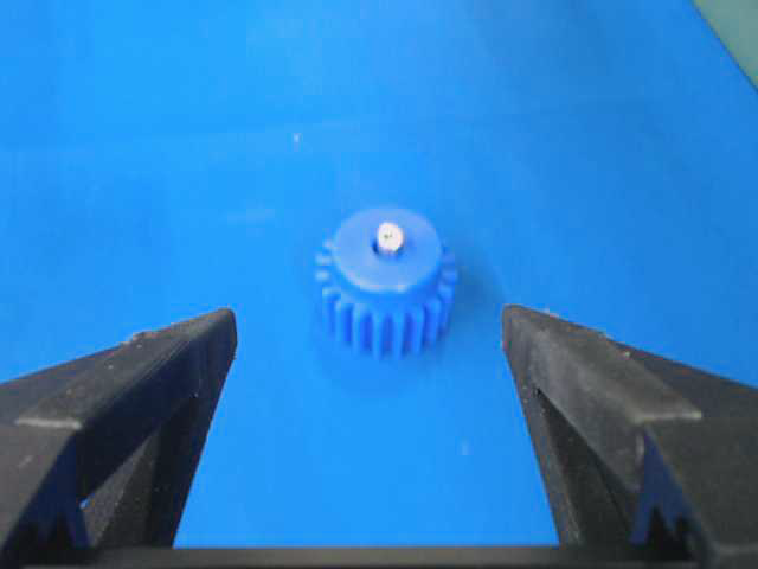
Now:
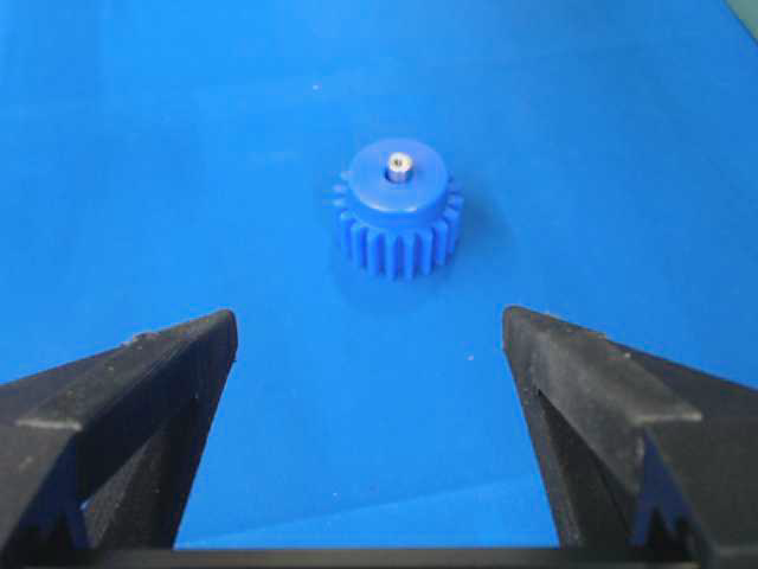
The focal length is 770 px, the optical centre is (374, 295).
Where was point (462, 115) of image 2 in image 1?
[454, 175]
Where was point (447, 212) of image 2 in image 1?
[439, 289]
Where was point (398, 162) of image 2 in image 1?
[388, 237]
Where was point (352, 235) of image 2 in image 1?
[336, 311]
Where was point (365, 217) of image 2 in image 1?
[351, 293]
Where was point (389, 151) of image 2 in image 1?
[378, 223]
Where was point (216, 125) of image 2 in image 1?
[190, 180]
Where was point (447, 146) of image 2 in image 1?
[437, 209]
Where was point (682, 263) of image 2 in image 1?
[690, 345]
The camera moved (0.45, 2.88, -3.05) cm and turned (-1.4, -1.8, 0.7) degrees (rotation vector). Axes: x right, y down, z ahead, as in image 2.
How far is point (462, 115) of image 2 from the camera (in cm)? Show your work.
Match in image 1: (454, 175)
Lens distortion: small
Without the rotation = (454, 175) rotated by (1.4, 1.8, -0.7) degrees = (477, 154)
Disparity in y = 154 - 115 = 39 px
Pixels from centre = 154 - 295 = -141 px
Depth = (focal length × move down - pixels from centre × move ahead) / disparity = (770 × 2.88 - (-141) × (-3.05)) / 39 = (2217.6 - 430.05) / 39 = 1787.55 / 39 = 45.8 cm
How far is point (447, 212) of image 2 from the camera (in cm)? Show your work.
Match in image 1: (439, 289)
Lens distortion: small
Without the rotation = (439, 289) rotated by (1.4, 1.8, -0.7) degrees = (463, 269)
Disparity in y = 269 - 212 = 57 px
Pixels from centre = 269 - 295 = -26 px
Depth = (focal length × move down - pixels from centre × move ahead) / disparity = (770 × 2.88 - (-26) × (-3.05)) / 57 = (2217.6 - 79.3) / 57 = 2138.3 / 57 = 37.5 cm
